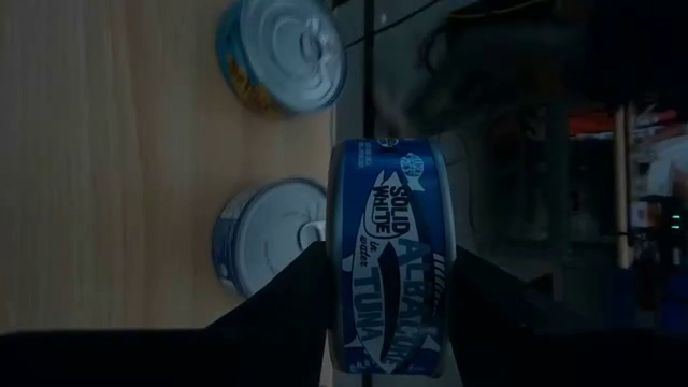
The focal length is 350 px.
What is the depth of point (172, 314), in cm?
19.7
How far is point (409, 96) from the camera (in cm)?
182.5
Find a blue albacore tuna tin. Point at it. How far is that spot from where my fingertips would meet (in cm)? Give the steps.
Where the fingertips would meet: at (379, 254), depth ≈ 10.9 cm
Blue albacore tuna tin: at (388, 258), depth ≈ 8.6 cm
Forward = object depth - fingertip depth = 8.6 - 10.9 = -2.3 cm
Right of the fingertips ≈ 0.0 cm
Down from the fingertips ≈ -0.3 cm
Total distance = √(forward² + right² + down²) = √((-2.3)² + 0.0² + (-0.3)²) = 2.3 cm
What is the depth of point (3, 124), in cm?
15.0
